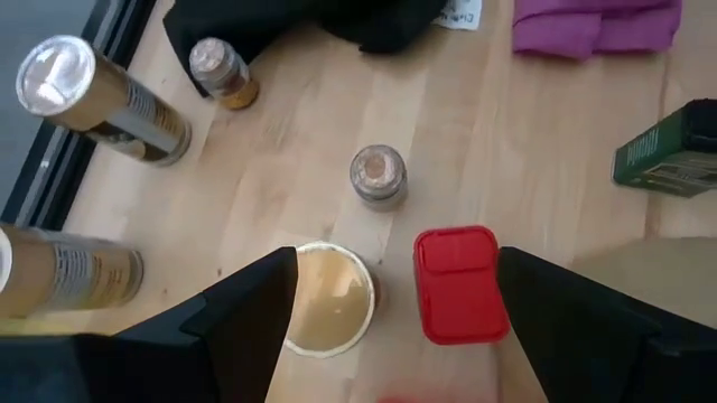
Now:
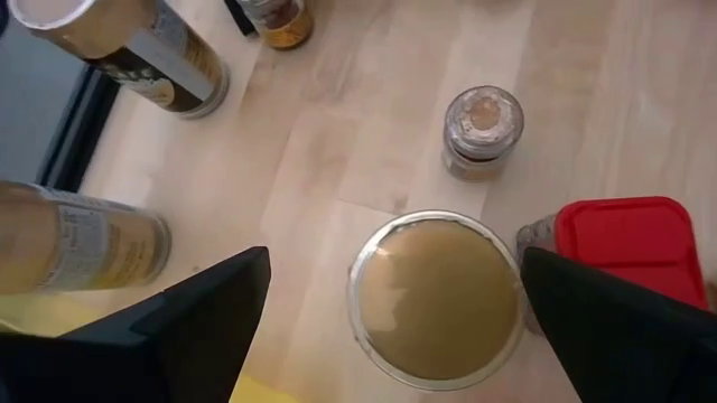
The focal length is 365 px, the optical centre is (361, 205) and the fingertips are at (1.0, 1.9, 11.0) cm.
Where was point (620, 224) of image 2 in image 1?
[451, 244]
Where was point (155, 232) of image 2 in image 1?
[130, 261]
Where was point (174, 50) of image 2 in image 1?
[144, 119]
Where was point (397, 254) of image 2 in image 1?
[300, 272]
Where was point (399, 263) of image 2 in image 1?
[302, 279]
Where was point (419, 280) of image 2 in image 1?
[314, 290]
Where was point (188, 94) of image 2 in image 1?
[157, 149]
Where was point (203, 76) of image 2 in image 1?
[169, 134]
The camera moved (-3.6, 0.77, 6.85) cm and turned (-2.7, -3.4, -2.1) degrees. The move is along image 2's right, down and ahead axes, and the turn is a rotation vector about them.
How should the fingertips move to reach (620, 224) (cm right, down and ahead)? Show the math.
Same point in image 1: (451, 244)
Lens distortion: small
Corrected for the turn = (451, 244) rotated by (2.7, 3.4, 2.1) degrees = (473, 231)
Parallax in x = 473 - 620 = -147 px
Pixels from centre = 473 - 361 = 112 px
Depth = (focal length · move right - pixels from centre · move ahead) / parallax = (365 · (-3.6) - 112 · 6.85) / (-147) = (-1314 - 767.2) / (-147) = -2081.2 / (-147) = 14.2 cm
Right of the camera = (x - centre x) · depth / focal length = (620 - 361) · 14.2 / 365 = 10.1 cm
Down from the camera = (y - centre y) · depth / focal length = (224 - 205) · 14.2 / 365 = 0.7 cm
From the fingertips = (right, down, depth) - fingertips = (10.1, 0.7, 14.2) - (1.0, 1.9, 11.0) = (9.1, -1.2, 3.2) cm
If I closed now, would that point be between the fingertips? no
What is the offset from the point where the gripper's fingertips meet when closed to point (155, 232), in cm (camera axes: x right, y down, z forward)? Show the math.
Same point in image 1: (130, 261)
Lens distortion: small
Corrected for the turn = (130, 261) rotated by (2.7, 3.4, 2.1) degrees = (159, 234)
Parallax in x = 159 - 155 = 4 px, too small to triangulate
Estimated depth ≈ 25.2 cm
Right of the camera ≈ -14.4 cm
Down from the camera ≈ 1.9 cm
From the fingertips = (right, down, depth) - fingertips = (-14.4, 1.9, 25.2) - (1.0, 1.9, 11.0) = (-15.4, 0.0, 14.2) cm
If I closed now, would that point be between the fingertips? no
